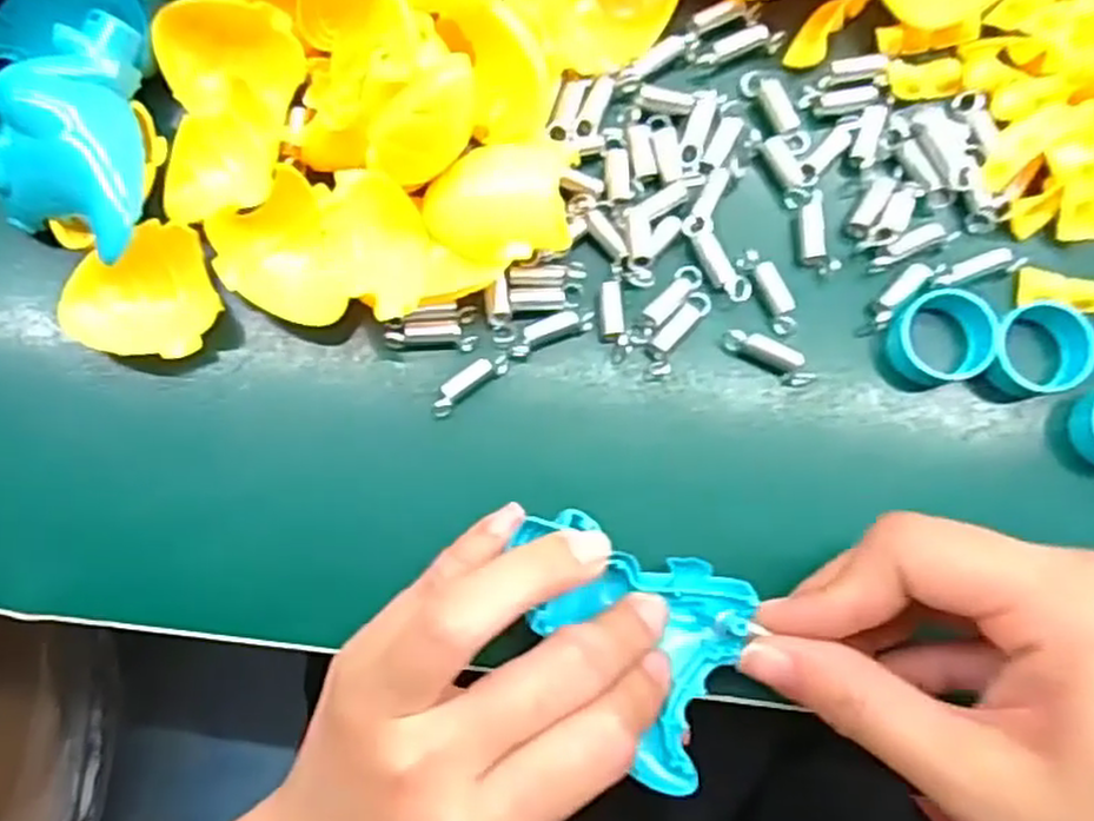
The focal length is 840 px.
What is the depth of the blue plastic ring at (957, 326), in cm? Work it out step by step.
Edges: (882, 338), (997, 338)
True span ≈ 3.3 cm
Span in pixels = 997 - 882 = 115 px
Depth = focal length × true span / span in pixels = 840 × 3.3 / 115 = 24.1 cm
